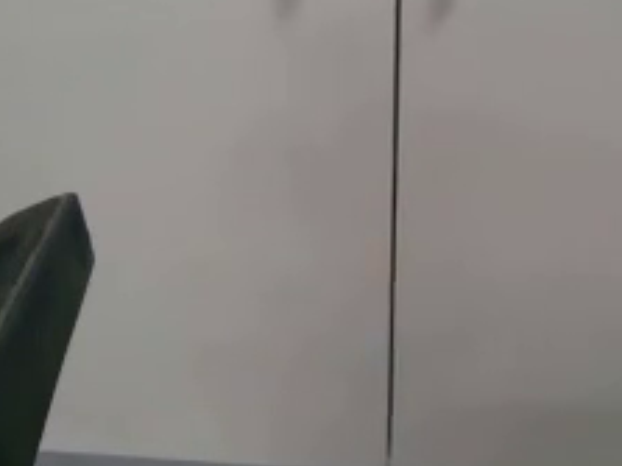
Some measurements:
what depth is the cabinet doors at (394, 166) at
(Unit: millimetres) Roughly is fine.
I'd say 543 millimeters.

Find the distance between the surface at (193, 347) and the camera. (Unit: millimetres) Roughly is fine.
655 millimeters from the camera.

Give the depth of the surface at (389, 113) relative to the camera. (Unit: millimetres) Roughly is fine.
Looks like 517 millimeters.

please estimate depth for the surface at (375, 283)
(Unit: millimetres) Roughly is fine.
About 598 millimeters.

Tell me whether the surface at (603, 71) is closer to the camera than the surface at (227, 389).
Yep.

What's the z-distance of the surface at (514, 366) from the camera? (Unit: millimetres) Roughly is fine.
The camera is 631 millimeters from the surface at (514, 366).

